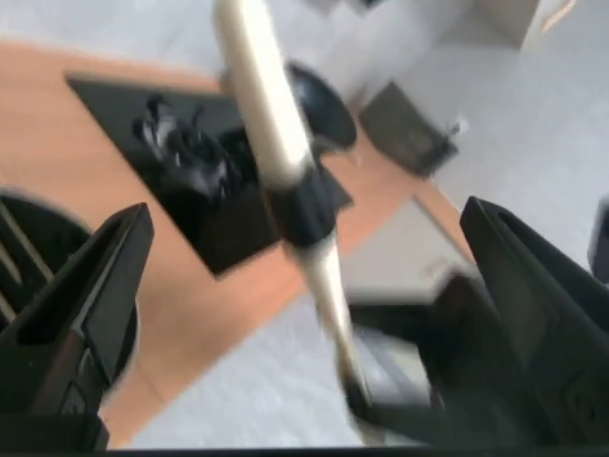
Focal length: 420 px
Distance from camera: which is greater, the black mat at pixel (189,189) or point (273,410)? point (273,410)
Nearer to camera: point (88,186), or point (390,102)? point (88,186)
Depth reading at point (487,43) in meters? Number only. 1.51
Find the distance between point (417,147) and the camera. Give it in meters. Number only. 1.46
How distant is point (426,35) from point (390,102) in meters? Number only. 0.30
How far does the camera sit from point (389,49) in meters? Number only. 1.45
